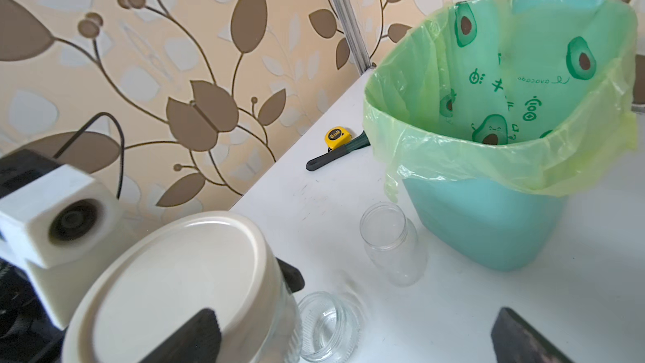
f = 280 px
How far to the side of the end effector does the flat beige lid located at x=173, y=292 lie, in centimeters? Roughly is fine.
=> Left: 8 centimeters.
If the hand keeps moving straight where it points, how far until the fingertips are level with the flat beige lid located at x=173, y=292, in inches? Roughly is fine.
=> 1 inch.
